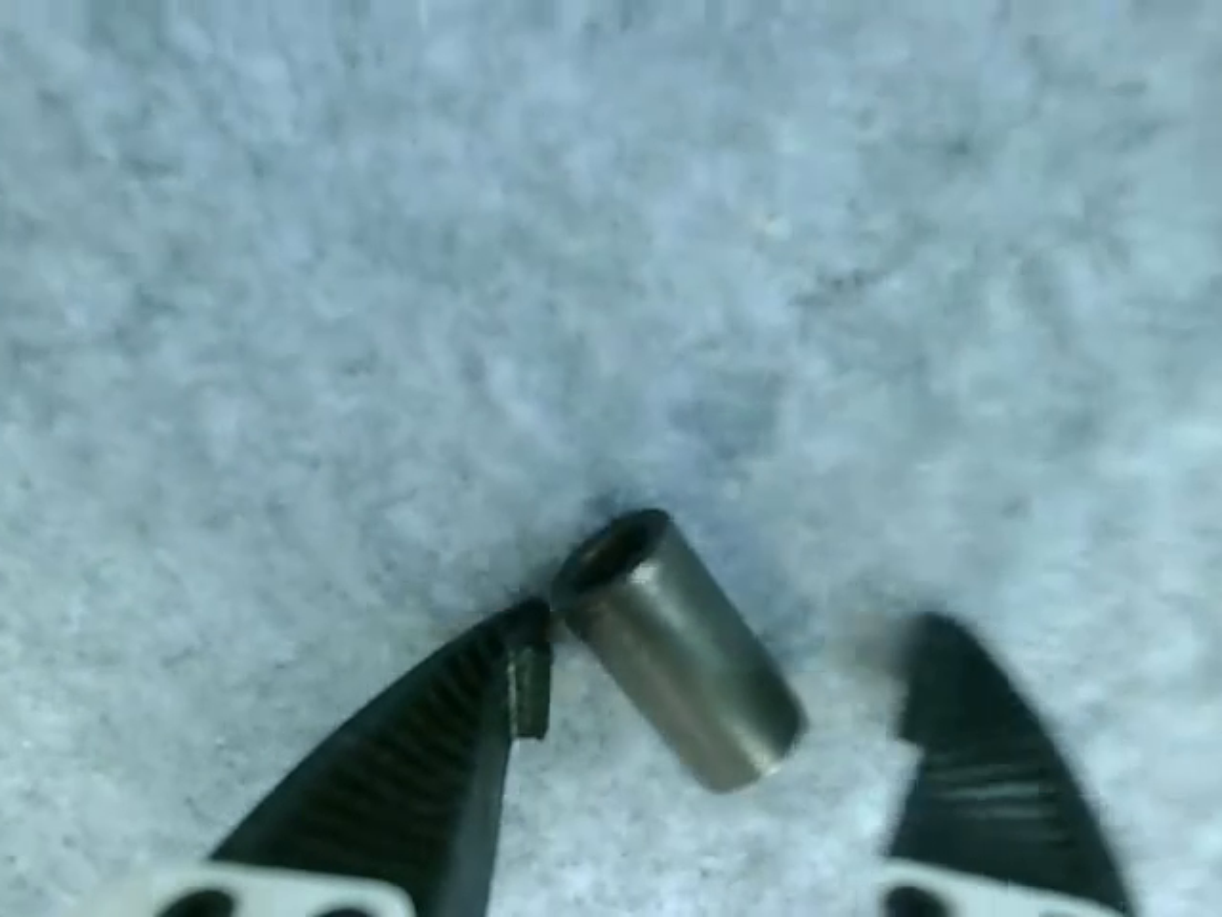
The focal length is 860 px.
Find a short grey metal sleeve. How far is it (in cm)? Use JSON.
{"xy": [669, 642], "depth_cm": 10.2}
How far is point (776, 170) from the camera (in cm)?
9.0
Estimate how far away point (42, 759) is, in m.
0.132
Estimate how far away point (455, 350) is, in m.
0.100
